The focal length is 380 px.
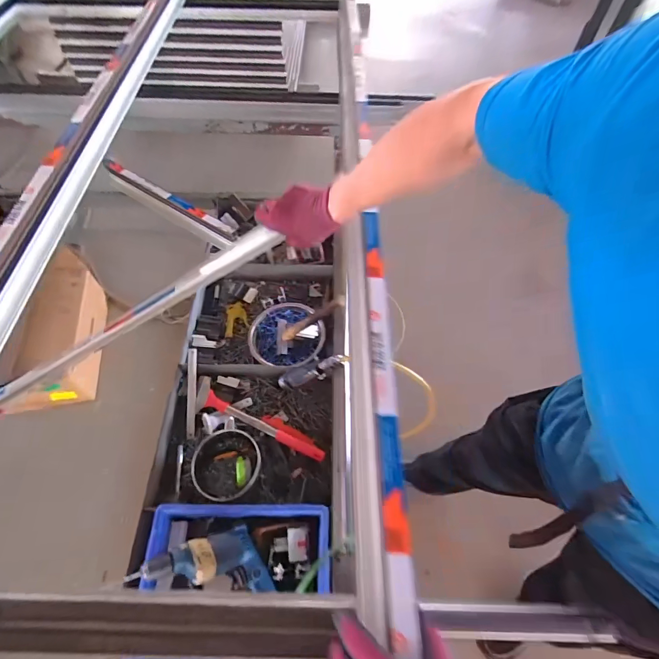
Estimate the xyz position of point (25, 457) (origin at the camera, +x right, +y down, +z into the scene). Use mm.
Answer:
(-916, 385, 1144)

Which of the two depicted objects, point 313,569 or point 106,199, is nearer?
point 313,569

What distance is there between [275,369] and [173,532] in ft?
1.366

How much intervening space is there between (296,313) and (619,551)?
32.44 inches

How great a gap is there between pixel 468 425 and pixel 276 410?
0.749 meters

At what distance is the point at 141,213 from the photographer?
133.1 centimetres

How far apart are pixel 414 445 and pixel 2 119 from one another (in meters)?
1.709

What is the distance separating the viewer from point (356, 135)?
1.183 metres

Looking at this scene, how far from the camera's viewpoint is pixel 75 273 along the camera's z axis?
152.7 cm

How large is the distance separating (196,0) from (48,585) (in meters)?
1.965

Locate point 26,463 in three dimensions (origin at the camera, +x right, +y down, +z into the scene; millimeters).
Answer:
(-912, 403, 1144)

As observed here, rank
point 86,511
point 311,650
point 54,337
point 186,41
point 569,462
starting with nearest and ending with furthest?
point 311,650, point 569,462, point 86,511, point 54,337, point 186,41

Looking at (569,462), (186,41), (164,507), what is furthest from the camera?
(186,41)

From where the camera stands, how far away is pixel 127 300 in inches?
68.34

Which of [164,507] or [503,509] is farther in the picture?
[503,509]

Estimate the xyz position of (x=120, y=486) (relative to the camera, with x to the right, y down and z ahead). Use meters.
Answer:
(-0.688, 0.515, 1.250)

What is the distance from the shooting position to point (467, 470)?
2.787 feet

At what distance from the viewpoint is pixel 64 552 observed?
1.102 meters

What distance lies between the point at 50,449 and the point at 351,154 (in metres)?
1.343

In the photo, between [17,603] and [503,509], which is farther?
[503,509]

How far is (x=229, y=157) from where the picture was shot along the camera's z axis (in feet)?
4.579

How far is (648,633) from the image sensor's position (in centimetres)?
58.3

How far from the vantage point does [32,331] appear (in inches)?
51.13
